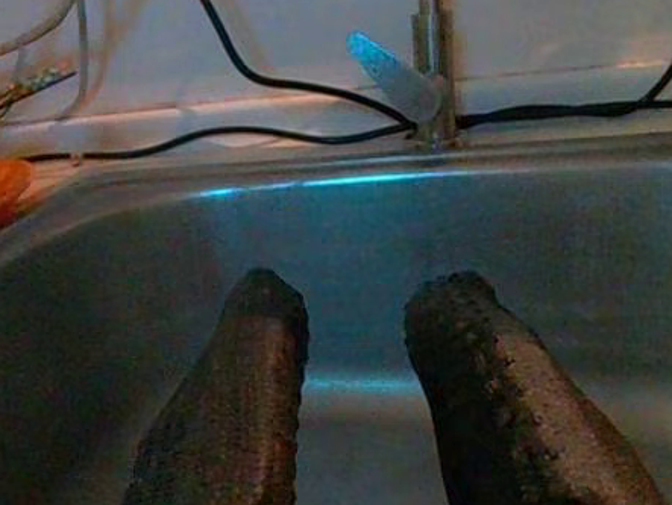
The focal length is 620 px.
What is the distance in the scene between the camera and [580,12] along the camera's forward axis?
16.45 inches

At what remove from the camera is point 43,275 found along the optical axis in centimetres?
34.6

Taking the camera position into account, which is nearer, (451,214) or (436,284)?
(436,284)

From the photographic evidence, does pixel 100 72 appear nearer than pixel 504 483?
No

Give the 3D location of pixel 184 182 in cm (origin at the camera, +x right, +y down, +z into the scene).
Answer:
(-10.5, -4.8, 41.5)

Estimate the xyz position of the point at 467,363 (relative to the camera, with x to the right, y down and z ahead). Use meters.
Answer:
(0.017, 0.014, 0.078)

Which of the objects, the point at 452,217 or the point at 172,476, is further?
the point at 452,217

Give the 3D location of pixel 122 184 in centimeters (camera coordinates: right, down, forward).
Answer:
(-15.2, -4.9, 42.4)

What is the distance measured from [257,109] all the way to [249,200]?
101mm

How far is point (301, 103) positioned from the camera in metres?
0.459

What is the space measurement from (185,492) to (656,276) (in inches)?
14.63

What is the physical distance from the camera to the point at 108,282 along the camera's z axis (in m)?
0.381

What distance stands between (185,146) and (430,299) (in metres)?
0.427

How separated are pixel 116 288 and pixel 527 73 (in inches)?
12.76

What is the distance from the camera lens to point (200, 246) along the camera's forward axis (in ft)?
1.336

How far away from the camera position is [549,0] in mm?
418

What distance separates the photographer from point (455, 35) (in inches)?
17.24

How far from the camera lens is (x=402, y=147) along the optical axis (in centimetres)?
42.1

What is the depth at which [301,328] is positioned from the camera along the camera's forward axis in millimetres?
87

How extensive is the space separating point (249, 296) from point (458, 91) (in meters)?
0.394

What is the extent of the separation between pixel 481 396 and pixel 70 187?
41.4 centimetres

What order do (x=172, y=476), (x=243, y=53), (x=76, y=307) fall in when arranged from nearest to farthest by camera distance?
(x=172, y=476) → (x=76, y=307) → (x=243, y=53)

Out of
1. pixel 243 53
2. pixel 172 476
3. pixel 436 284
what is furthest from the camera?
pixel 243 53
